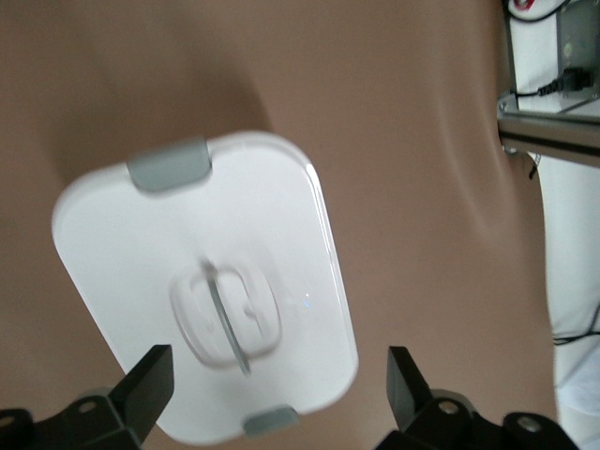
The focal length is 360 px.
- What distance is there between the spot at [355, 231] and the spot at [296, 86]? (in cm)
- Around 21.2 cm
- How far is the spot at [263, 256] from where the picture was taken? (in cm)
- Around 34.6 cm
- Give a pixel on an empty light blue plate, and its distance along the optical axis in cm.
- No empty light blue plate visible
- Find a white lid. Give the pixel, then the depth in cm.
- [202, 281], 34.3 cm
